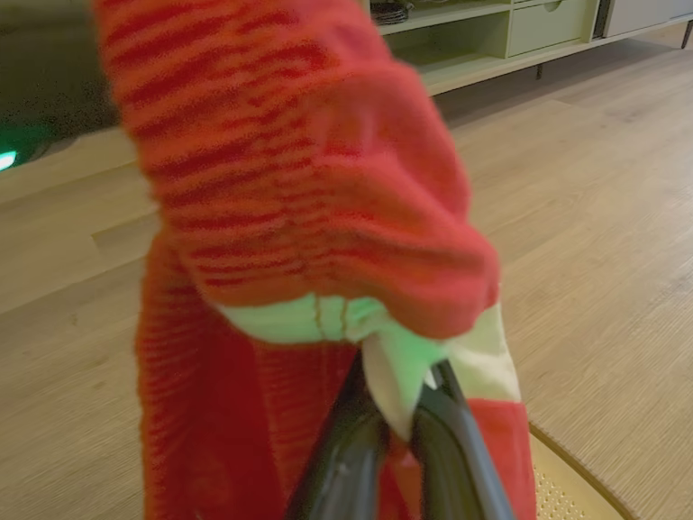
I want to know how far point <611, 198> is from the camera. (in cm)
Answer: It's 106.0 cm away.
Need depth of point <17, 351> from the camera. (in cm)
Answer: 90.3 cm, roughly.
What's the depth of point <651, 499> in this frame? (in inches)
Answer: It's about 20.3 in away.
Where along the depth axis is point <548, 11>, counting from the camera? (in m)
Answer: That's 1.381 m.
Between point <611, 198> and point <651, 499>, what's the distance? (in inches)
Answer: Approximately 30.2 in.
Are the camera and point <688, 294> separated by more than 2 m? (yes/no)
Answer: no
